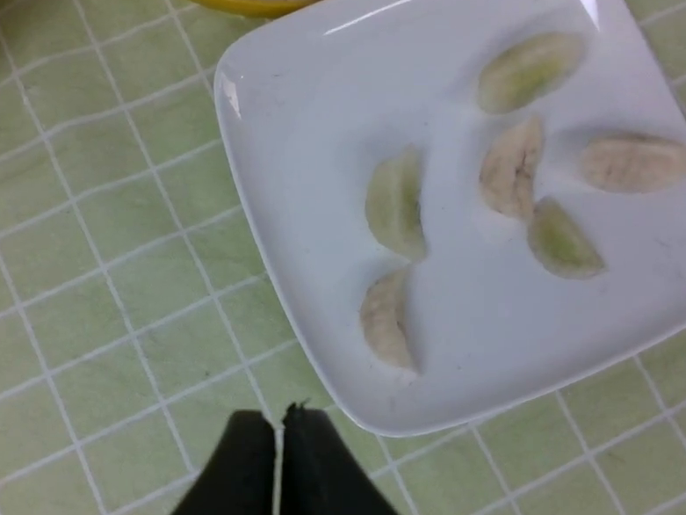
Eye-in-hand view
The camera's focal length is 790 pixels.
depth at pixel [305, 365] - 416 mm
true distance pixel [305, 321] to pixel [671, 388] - 198 mm
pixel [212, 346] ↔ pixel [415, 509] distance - 133 mm
